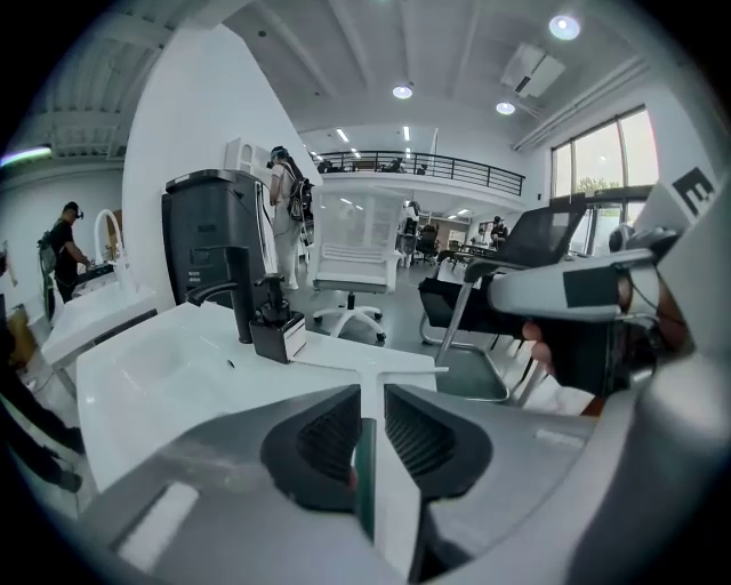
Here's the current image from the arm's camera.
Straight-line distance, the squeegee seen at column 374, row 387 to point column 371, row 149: 7.24 m.
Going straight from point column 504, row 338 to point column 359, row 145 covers 7.10 m.
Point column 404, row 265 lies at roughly 3.63 m from the camera.
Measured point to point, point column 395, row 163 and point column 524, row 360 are 5.70 m apart.
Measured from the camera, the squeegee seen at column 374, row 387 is 0.23 m away.
